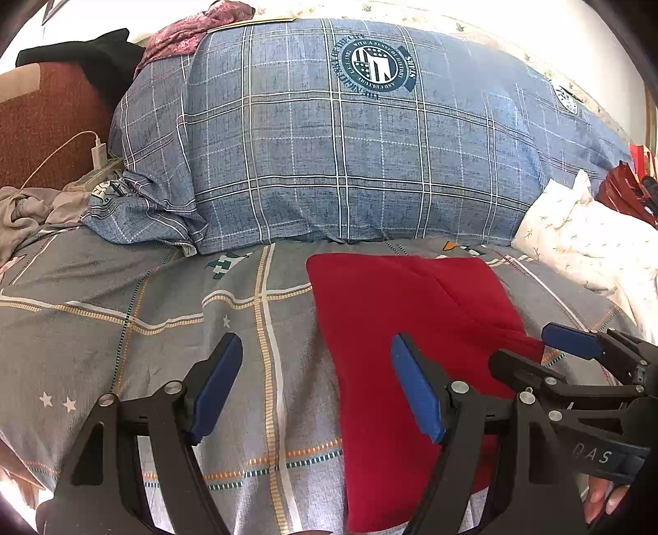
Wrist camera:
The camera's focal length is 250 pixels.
> Work out which of the surface at x=374, y=319 and the surface at x=207, y=252 is closer to the camera.
the surface at x=374, y=319
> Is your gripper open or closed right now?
Open
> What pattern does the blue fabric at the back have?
It has a plaid pattern of crossing light and dark lines.
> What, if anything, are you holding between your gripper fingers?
Nothing
> Could you check which is nearer to the camera, the garment at x=394, y=313 or the surface at x=272, y=141?
the garment at x=394, y=313
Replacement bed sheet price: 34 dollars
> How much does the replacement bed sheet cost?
34 dollars
